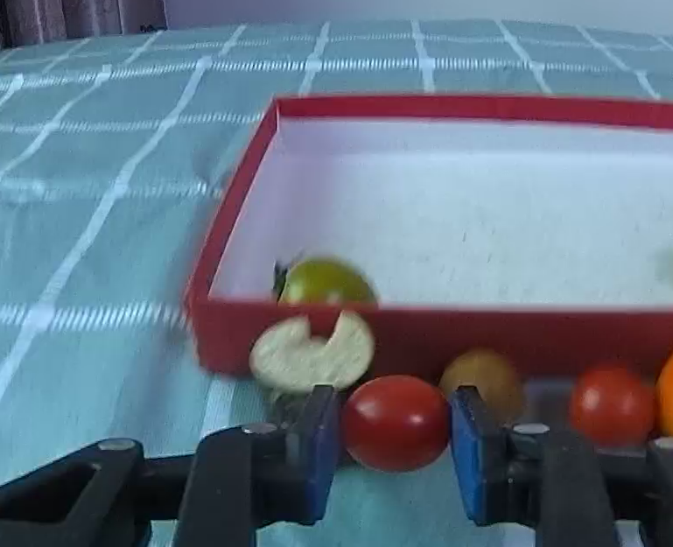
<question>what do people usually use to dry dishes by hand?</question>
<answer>A dish towel</answer>
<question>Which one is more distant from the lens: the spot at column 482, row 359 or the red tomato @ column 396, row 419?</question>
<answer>the spot at column 482, row 359</answer>
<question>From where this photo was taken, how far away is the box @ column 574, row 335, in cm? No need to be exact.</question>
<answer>about 20 cm</answer>
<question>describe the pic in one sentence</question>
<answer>A black gripper with a small red tomato between its fingers is in front of a shallow red-rimmed box on a checked tablecloth, with other small round items nearby.</answer>
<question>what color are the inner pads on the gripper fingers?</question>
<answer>Blue</answer>
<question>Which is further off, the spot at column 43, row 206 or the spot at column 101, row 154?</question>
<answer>the spot at column 101, row 154</answer>
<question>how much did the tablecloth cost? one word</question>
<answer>Unknown</answer>
